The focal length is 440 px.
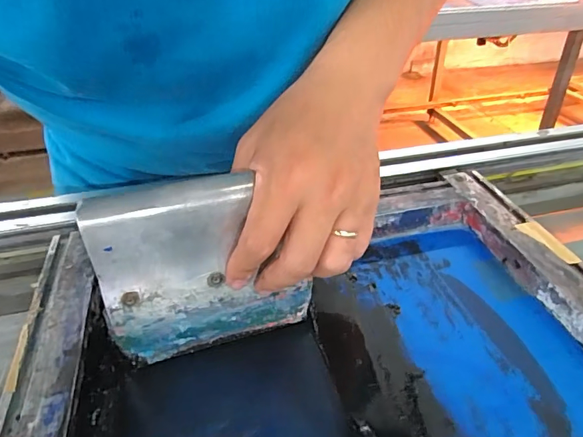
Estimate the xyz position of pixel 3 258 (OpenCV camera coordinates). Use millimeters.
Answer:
(-249, 35, 397)

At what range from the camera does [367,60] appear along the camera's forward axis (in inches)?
11.02

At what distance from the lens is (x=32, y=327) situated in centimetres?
30.0

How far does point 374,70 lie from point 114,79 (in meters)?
0.170

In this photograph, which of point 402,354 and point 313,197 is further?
point 402,354

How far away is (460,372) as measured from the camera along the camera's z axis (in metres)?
0.285

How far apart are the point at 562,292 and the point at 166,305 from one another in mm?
272

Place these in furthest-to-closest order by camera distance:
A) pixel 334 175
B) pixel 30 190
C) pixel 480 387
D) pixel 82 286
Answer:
pixel 30 190, pixel 82 286, pixel 480 387, pixel 334 175

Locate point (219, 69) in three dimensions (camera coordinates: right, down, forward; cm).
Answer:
(-5.0, -10.4, 31.1)

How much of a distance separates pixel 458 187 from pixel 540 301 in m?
0.138

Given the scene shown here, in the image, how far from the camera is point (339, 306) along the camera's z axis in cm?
33.9

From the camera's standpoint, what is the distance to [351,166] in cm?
25.4

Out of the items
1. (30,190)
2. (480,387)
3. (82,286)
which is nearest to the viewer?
(480,387)

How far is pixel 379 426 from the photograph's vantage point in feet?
0.834

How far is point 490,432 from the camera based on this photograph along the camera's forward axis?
0.251 meters

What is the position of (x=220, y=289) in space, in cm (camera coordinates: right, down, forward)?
(-4.5, 4.6, 28.7)

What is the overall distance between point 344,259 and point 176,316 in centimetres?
11.6

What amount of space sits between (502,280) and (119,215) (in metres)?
0.298

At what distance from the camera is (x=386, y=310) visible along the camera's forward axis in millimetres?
330

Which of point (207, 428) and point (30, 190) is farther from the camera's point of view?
point (30, 190)

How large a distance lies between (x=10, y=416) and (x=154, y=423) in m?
0.075

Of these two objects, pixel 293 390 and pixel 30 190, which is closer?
pixel 293 390

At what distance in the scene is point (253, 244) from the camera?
249 mm
